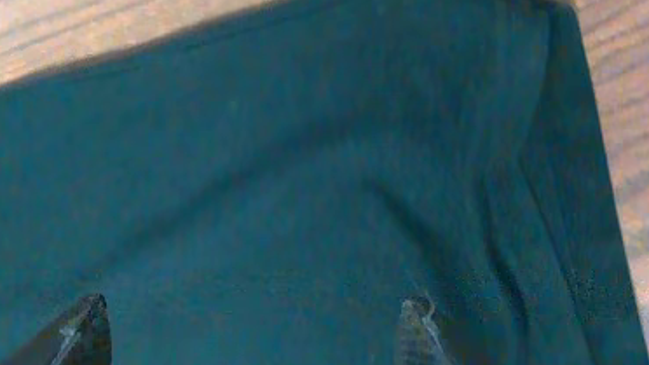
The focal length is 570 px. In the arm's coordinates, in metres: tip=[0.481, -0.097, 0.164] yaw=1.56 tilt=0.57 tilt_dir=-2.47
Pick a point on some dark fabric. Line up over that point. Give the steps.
Dark fabric: at (332, 159)
Where the gripper would land: (402, 214)
Offset right in the picture ≈ -0.032 m
Offset up in the picture ≈ 0.024 m
Picture right, in the arm's axes = (cos(yaw), sin(yaw)) = (cos(1.56), sin(1.56)) = (0.011, 1.000)
Picture up, in the arm's axes = (-sin(yaw), cos(yaw)) = (-1.000, 0.011)
Move = offset right × picture right + offset up × picture up = -0.032 × (0.011, 1.000) + 0.024 × (-1.000, 0.011) = (-0.024, -0.032) m
Target = tip + move = (0.481, -0.097) + (-0.024, -0.032) = (0.457, -0.129) m
Distance to move = √((-0.024)² + (-0.032)²) = 0.040 m
Lined up before the move (within 0.02 m)? 0.040 ≥ 0.02, so no
